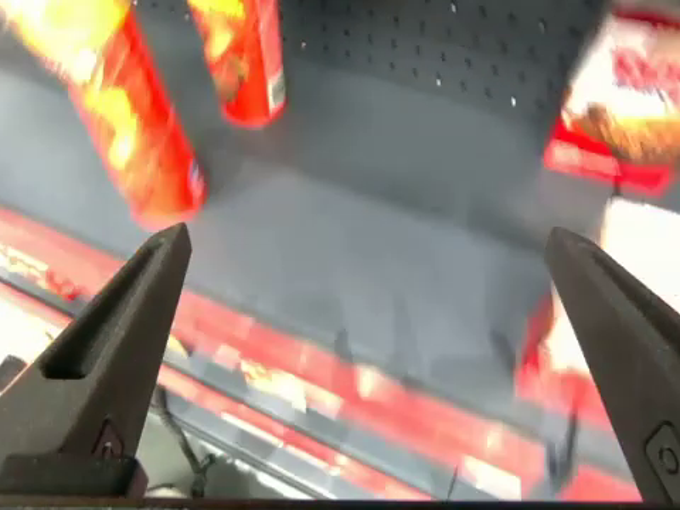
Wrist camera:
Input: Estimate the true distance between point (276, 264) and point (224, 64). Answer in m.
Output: 0.185
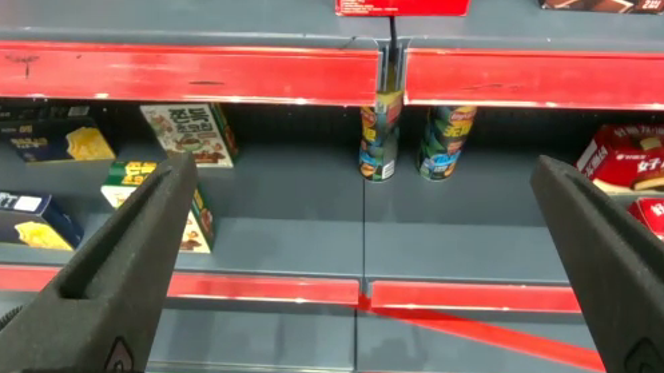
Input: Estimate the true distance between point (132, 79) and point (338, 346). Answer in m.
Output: 0.841
